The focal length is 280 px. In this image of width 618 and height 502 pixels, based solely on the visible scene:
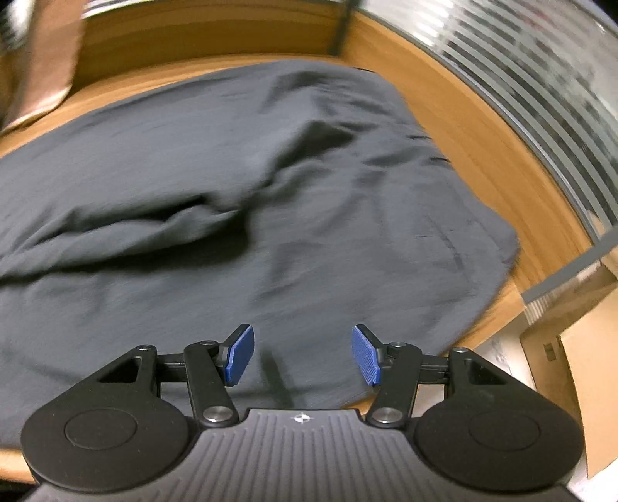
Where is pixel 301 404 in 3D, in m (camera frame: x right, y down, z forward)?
(0.001, 0.093, 0.176)

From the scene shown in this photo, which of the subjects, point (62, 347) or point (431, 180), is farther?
point (431, 180)

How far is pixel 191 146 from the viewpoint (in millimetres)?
267

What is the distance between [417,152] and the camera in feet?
1.099

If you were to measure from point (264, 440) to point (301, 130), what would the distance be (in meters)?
0.313

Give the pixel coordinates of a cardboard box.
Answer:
(579, 366)

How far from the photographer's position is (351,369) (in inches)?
7.55

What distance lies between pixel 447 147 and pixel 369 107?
12.5 centimetres

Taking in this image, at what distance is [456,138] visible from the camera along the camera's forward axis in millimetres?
314

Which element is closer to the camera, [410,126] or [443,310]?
[443,310]

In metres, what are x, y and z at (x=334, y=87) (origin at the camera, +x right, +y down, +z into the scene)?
(0.052, -0.265, 0.375)

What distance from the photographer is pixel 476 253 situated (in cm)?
25.1

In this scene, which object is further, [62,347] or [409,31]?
[409,31]

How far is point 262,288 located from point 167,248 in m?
0.084

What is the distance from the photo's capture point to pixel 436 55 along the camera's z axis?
0.953 feet

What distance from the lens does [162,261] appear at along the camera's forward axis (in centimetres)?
20.9

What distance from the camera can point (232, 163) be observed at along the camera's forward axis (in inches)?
10.33

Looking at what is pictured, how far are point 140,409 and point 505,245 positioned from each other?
0.336 metres
